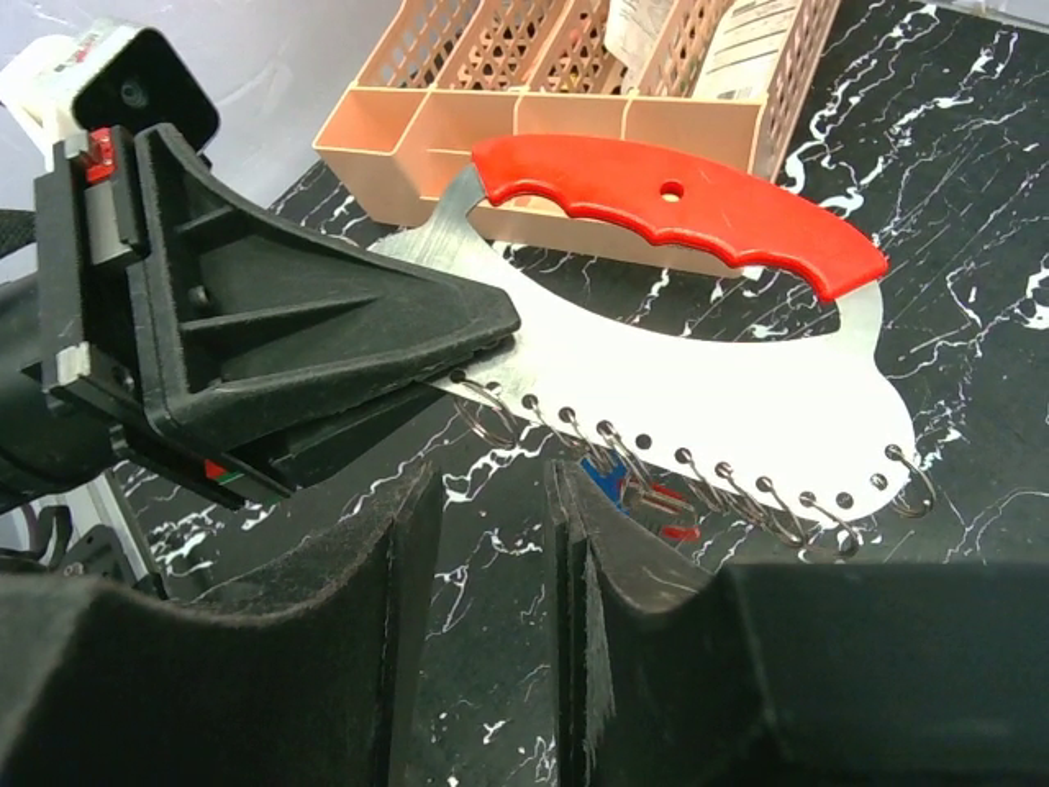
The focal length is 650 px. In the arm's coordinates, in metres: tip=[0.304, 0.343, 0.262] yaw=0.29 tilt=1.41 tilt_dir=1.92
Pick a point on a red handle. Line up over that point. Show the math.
Red handle: at (679, 197)
Where the gripper would land: (658, 636)
Offset right in the picture: about 0.053 m
Offset up in the picture: about 0.076 m
Picture right, in the arm's axes = (cos(yaw), sin(yaw)) = (cos(0.29), sin(0.29)) = (0.958, 0.286)
Picture up, in the arm's axes = (-sin(yaw), cos(yaw)) = (-0.286, 0.958)
Move = offset right * picture right + offset up * picture up = 0.053 * (0.958, 0.286) + 0.076 * (-0.286, 0.958) = (0.029, 0.088) m
Target = tip + move = (0.304, 0.343) + (0.029, 0.088) = (0.333, 0.431) m
Length of the move = sqrt(0.029^2 + 0.088^2) = 0.093 m
Lined up to begin with (within 0.02 m)? 0.093 >= 0.02, so no
